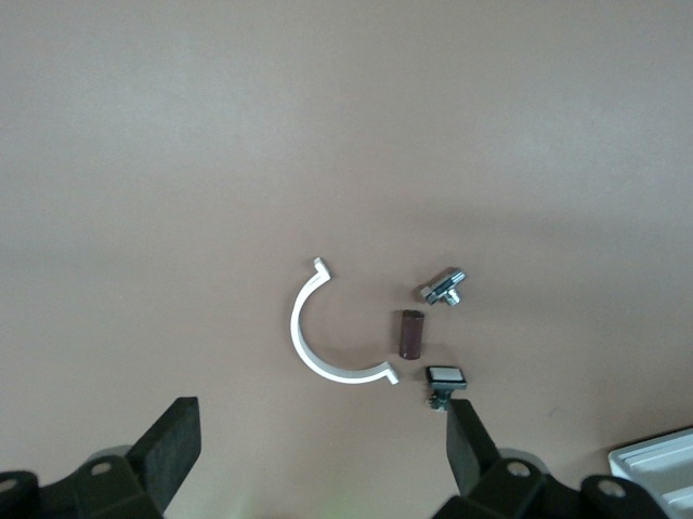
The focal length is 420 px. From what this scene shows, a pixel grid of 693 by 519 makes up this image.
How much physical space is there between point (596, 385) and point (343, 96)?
0.532 meters

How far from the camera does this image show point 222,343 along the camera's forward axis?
566 mm

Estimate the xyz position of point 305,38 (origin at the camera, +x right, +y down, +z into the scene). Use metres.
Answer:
(-0.050, -0.259, 0.477)

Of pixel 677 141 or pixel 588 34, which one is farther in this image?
pixel 677 141

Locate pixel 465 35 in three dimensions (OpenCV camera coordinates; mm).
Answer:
(133, -265, 482)

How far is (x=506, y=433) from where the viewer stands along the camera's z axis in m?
0.615

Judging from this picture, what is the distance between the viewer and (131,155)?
502 millimetres

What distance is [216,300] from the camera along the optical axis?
0.550 meters

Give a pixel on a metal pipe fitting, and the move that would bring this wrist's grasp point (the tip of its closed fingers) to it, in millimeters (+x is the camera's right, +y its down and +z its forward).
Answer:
(443, 288), offset (130, -31, 375)

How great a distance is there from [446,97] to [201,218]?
33.3 cm

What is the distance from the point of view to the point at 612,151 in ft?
1.709

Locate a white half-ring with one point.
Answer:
(308, 350)

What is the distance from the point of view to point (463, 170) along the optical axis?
52.0cm

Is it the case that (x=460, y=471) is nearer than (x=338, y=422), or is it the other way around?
(x=460, y=471)

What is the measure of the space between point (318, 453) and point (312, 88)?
500mm

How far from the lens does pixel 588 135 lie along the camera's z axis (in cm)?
51.5

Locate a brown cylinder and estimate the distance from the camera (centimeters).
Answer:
(412, 334), 54.6 centimeters

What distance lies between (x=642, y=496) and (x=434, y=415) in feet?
1.763

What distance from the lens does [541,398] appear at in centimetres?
60.3
